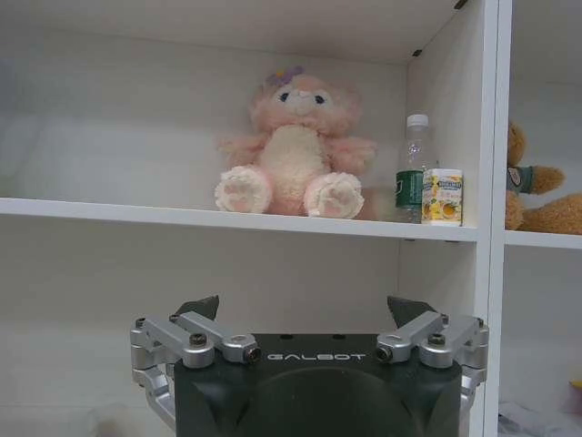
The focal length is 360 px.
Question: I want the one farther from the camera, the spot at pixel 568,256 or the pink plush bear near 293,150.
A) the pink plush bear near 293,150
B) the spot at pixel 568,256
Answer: B) the spot at pixel 568,256

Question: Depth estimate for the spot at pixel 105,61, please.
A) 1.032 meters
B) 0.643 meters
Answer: B) 0.643 meters

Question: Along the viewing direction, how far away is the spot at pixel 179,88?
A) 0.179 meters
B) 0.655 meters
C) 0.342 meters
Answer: B) 0.655 meters

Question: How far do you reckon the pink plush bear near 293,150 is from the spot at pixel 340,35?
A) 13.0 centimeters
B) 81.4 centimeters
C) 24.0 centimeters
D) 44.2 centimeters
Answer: C) 24.0 centimeters

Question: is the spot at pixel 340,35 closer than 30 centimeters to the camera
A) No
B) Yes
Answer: A) No

